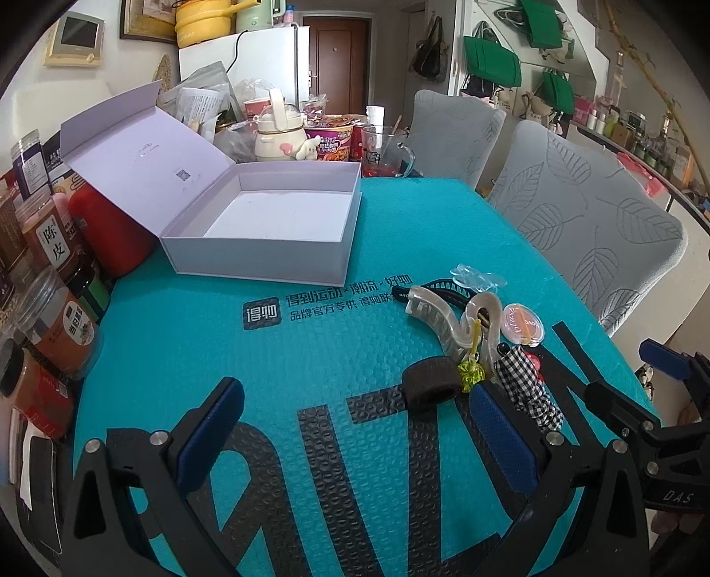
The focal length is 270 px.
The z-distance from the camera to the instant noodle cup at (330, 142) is forty-nine centimetres.
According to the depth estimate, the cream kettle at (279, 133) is thirty-eight centimetres from the camera.
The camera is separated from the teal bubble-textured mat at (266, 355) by twenty-three centimetres.
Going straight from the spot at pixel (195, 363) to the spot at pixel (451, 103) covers one hundred one centimetres.
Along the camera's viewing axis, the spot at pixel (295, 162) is thirty-nine centimetres out.
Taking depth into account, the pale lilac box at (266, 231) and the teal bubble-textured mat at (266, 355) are nineteen centimetres apart.
